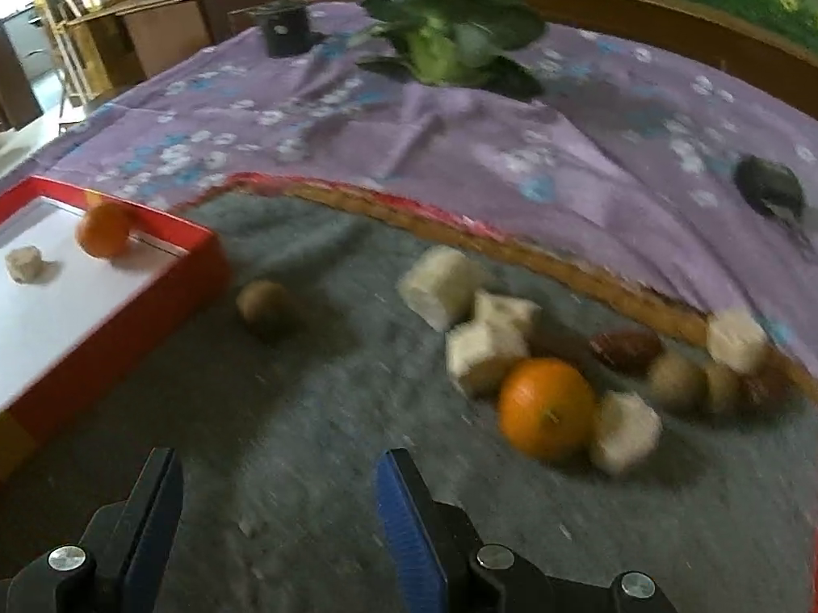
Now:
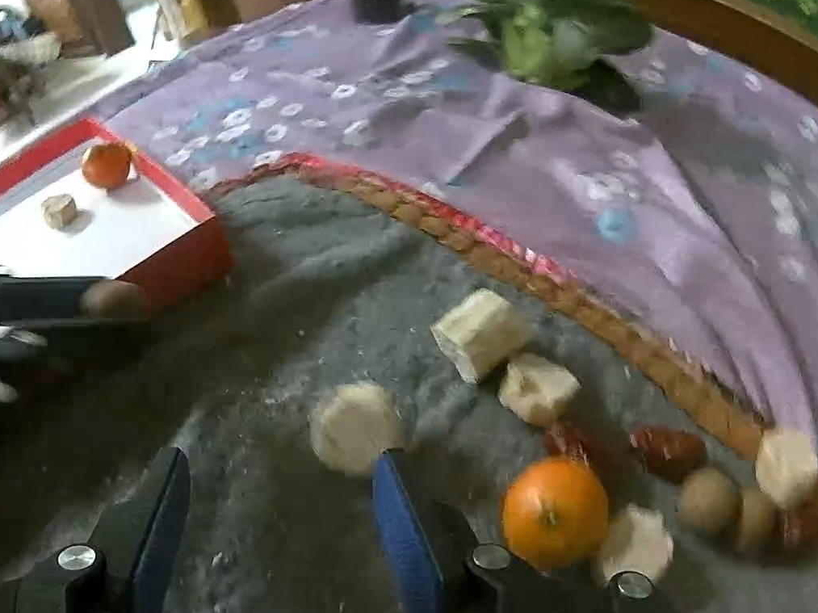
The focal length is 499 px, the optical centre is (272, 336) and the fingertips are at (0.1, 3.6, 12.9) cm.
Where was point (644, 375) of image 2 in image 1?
[591, 297]
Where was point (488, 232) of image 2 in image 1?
[428, 209]
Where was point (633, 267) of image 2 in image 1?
[561, 218]
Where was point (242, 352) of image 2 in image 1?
[231, 346]
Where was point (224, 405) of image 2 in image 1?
[223, 395]
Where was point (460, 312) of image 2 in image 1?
[422, 268]
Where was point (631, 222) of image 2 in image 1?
[552, 184]
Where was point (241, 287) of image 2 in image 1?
[220, 292]
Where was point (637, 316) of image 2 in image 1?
[573, 254]
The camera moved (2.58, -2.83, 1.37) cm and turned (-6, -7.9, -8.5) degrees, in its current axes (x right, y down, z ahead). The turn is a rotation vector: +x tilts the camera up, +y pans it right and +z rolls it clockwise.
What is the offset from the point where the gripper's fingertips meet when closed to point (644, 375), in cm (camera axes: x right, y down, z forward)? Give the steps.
Match in image 1: (591, 297)
Lens distortion: too large to triangulate
Depth ≈ 15.5 cm
Right of the camera ≈ 14.6 cm
Down from the camera ≈ 1.5 cm
Offset = (right, down, depth) - fingertips = (14.6, 1.5, 15.5) - (0.1, 3.6, 12.9) = (14.5, -2.1, 2.6) cm
Between the fingers? no
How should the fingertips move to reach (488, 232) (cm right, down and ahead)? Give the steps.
Match in image 1: (428, 209)
Lens distortion: significant, but it mostly cancels in the depth
With the camera's turn undone = (428, 209) rotated by (6, 7.9, 8.5) degrees = (537, 175)
Disparity in y = 175 - 232 = -57 px
Pixels from centre = 175 - 336 = -161 px
Depth = (focal length * move down - pixels from centre * move ahead) / disparity = (499 * (-2.83) - (-161) * 1.37) / (-57) = (-1412.17 - (-220.57)) / (-57) = -1191.6 / (-57) = 20.9 cm
Right of the camera ≈ 9.9 cm
Down from the camera ≈ -4.8 cm
Offset = (right, down, depth) - fingertips = (9.9, -4.8, 20.9) - (0.1, 3.6, 12.9) = (9.8, -8.4, 8.0) cm
Between the fingers? no
